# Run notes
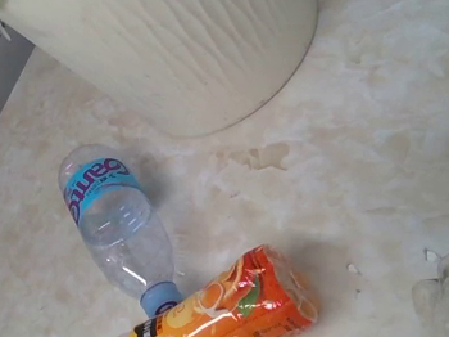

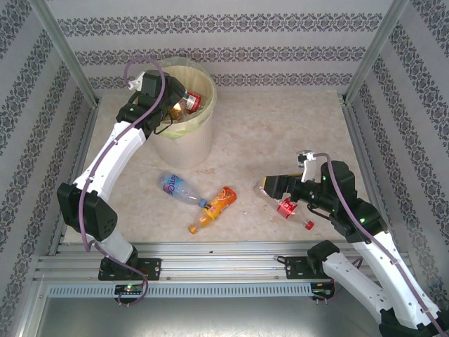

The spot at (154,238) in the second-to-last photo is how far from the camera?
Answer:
~420 millimeters.
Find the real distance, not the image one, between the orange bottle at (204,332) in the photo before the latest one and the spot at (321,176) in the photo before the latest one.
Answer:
~157 millimeters.
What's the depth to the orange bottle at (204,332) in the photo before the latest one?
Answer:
~332 millimeters.
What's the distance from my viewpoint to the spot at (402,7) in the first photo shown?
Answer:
~451 millimeters.
